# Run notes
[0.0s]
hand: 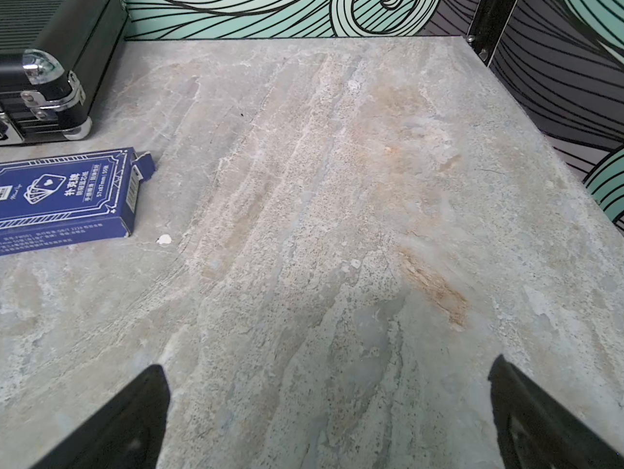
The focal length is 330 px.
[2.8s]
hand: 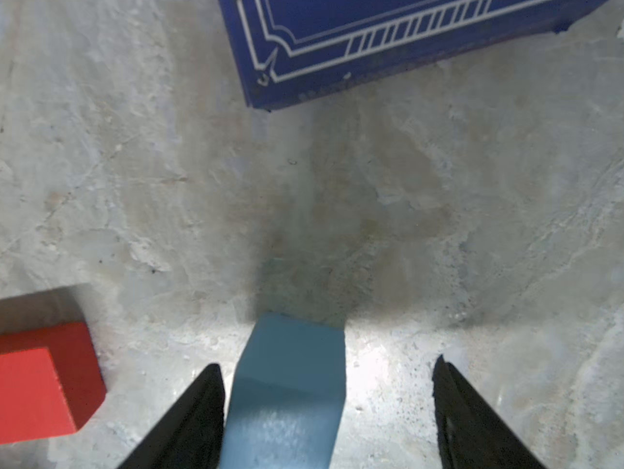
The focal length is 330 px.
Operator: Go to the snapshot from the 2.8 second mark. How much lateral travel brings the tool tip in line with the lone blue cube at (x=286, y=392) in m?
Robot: 0.009 meters to the left.
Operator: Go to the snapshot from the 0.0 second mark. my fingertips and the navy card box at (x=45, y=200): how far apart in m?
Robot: 0.205 meters.
